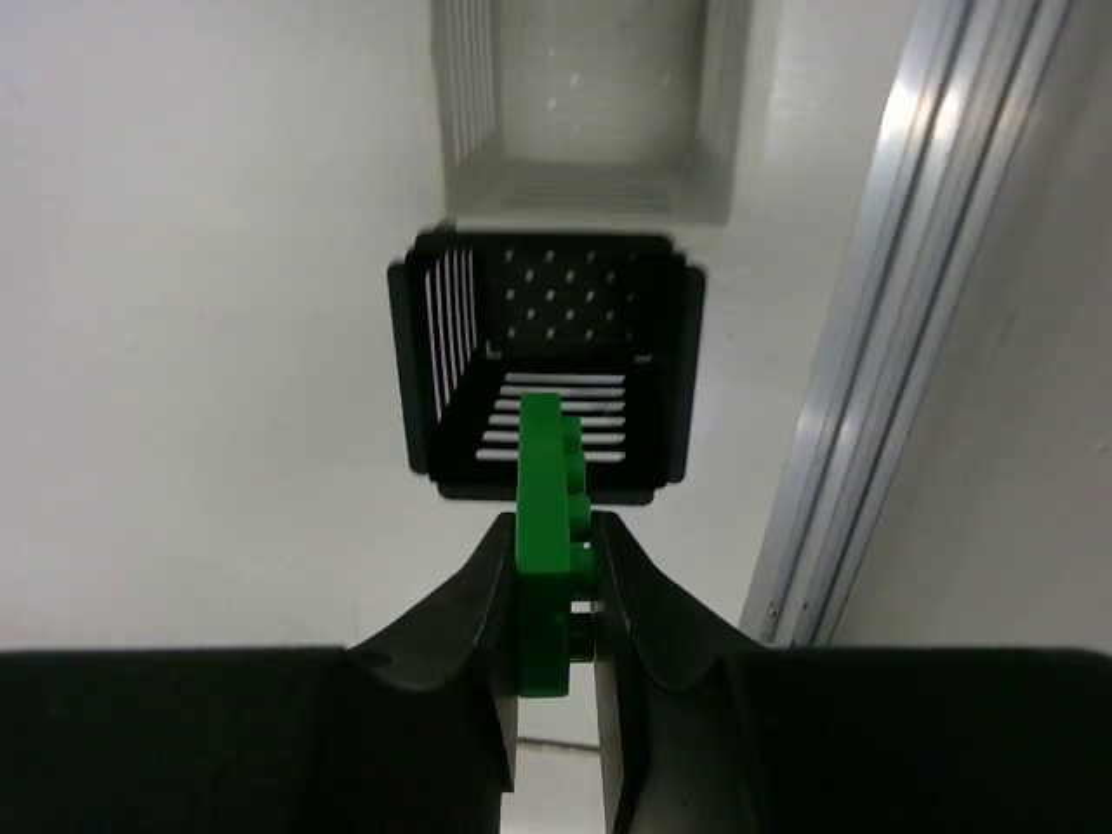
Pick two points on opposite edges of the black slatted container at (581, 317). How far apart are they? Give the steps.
Real size ≈ 8.6 cm
Edges: (399, 362), (696, 371)
Size in the image = √((696 - 399)² + (371 - 362)²) = 297 px
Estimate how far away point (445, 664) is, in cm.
7.0
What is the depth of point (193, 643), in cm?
40.9
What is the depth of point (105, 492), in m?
0.360
